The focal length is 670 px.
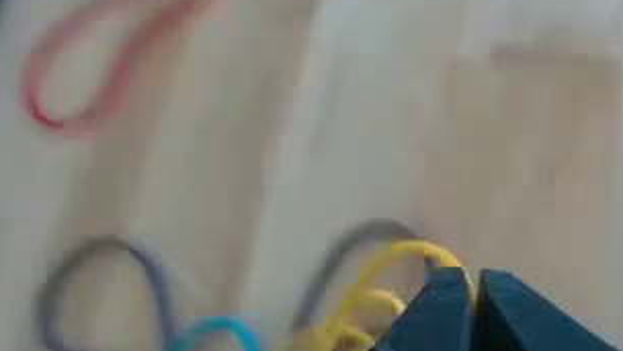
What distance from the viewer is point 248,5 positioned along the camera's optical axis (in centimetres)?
21.7

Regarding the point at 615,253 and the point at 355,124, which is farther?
the point at 355,124

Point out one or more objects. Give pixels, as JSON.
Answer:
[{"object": "yellow band", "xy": [380, 294]}]

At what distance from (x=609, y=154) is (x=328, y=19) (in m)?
0.09

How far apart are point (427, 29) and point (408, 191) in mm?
48

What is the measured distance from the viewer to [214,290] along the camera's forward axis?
0.598 ft

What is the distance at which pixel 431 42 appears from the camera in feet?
0.60

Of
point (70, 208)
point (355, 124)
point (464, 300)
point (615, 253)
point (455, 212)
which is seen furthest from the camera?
point (70, 208)

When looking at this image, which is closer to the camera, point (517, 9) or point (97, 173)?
point (517, 9)

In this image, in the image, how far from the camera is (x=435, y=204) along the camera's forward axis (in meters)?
0.16

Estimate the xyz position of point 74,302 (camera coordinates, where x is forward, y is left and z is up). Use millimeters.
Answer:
(202, 66, -36)

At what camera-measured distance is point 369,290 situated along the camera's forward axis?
0.532 feet

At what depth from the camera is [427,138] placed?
0.17m

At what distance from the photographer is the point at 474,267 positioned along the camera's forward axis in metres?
0.15

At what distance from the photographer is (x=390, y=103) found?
180mm

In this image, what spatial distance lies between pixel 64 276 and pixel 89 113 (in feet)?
0.18

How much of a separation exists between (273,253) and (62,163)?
0.09 m

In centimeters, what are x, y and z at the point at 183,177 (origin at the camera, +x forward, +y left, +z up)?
(20.2, 3.6, -0.1)
